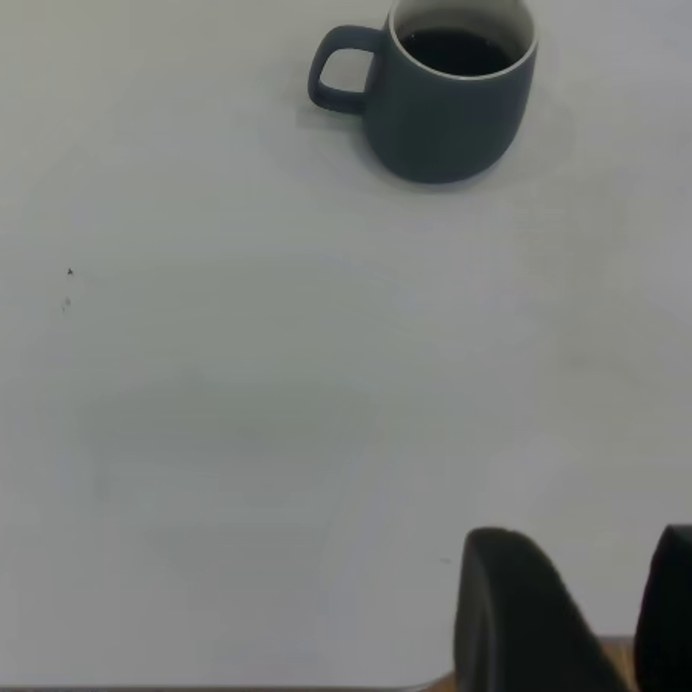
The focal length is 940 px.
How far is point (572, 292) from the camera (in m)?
0.54
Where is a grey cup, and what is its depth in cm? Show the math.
Location: (448, 94)
Opposite edges: (308, 92), (529, 92)
Span in the image = 529 - 308 = 221 px
Actual span ≈ 13.5 cm
Distance from the camera = focal length · actual span / span in the image = 940 · 13.5 / 221 = 57.4 cm
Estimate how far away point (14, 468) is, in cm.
50.2
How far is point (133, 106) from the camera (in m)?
0.61
